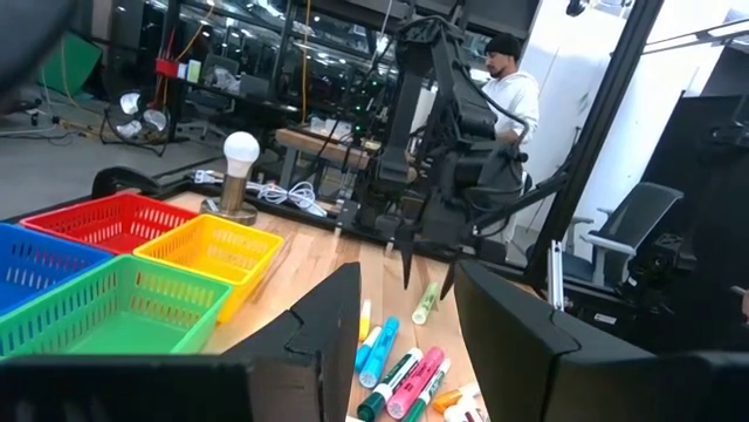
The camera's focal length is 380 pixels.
How far left or right of the fingertips is the blue marker at <370, 374>?
=> 1.8 cm left
Along the approach direction, how far must the gripper still advance to reach the blue marker at <370, 374>?
=> 19.4 cm
How far must the jaws travel forward to reach the level of the pink marker at <402, 400>?
=> 17.3 cm
vertical offset, wrist-cam image, gripper line to the blue marker at <370, 374>
=> 21.4 cm down
